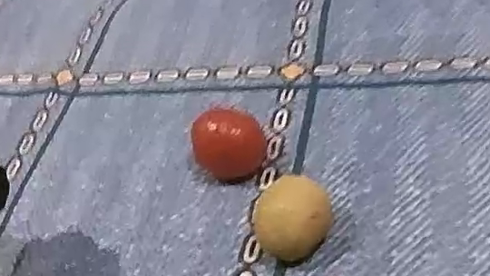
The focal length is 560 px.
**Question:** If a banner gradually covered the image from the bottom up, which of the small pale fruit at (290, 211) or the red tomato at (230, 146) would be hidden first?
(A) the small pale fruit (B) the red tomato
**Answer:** A

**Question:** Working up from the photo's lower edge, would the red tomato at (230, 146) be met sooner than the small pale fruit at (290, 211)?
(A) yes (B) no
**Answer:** B

